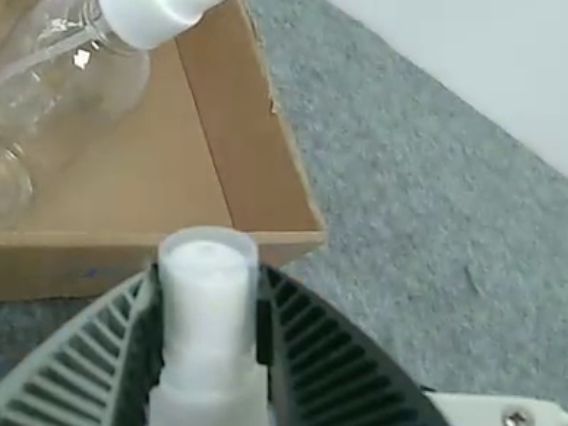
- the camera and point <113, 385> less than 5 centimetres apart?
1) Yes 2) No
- 2
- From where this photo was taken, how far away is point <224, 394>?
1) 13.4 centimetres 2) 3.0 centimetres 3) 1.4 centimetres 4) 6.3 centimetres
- 1
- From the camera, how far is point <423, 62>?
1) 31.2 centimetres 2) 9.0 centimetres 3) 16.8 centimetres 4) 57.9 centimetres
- 4
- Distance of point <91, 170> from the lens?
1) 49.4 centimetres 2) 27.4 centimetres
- 2
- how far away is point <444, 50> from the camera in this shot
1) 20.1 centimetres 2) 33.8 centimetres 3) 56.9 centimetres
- 3
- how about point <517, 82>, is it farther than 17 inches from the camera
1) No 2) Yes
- 2
